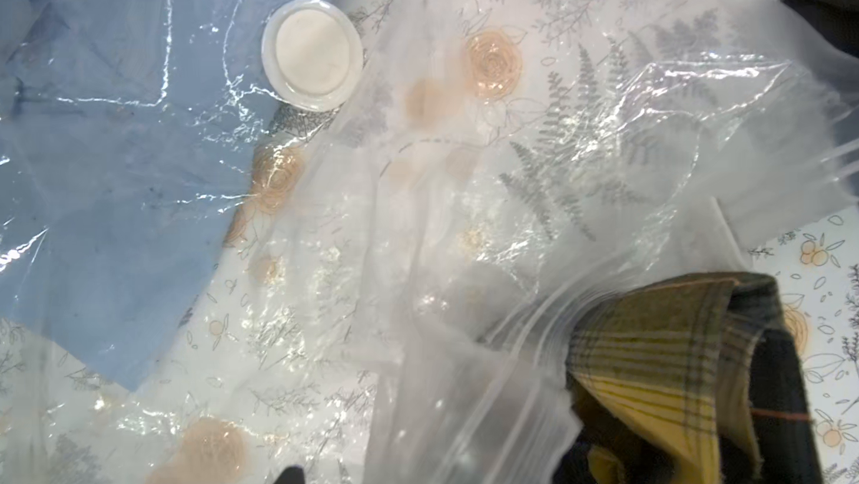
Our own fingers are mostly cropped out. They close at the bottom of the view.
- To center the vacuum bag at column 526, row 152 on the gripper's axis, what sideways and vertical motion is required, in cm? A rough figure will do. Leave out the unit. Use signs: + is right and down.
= (8, -3)
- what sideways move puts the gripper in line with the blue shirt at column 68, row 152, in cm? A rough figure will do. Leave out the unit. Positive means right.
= -21
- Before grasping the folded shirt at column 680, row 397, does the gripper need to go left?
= No.
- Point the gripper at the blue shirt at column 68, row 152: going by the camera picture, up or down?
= up
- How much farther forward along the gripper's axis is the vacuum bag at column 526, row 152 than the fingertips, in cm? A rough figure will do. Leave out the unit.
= 18
